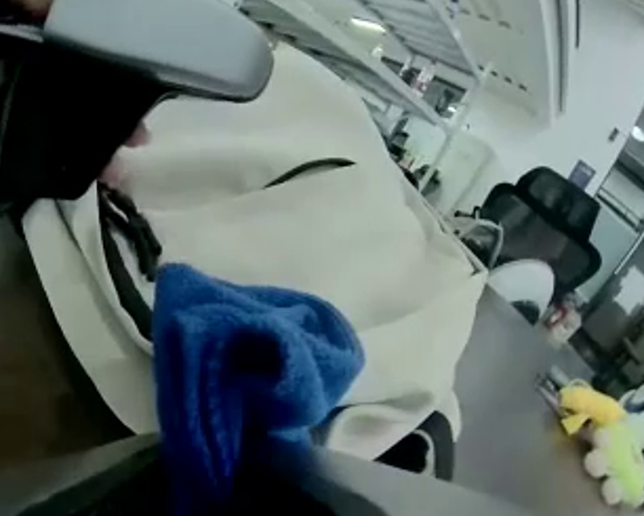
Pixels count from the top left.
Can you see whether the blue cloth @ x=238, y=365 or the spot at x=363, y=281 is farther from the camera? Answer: spot at x=363, y=281
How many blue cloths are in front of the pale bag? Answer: One
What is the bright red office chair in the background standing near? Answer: The office chair in the background is black, not red.
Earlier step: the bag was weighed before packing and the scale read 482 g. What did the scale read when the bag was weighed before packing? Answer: 482 g
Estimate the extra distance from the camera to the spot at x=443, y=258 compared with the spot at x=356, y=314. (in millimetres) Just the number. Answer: 98
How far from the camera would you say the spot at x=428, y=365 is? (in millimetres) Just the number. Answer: 168
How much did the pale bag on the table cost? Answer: The photo can't show what the bag cost, so I can't tell.
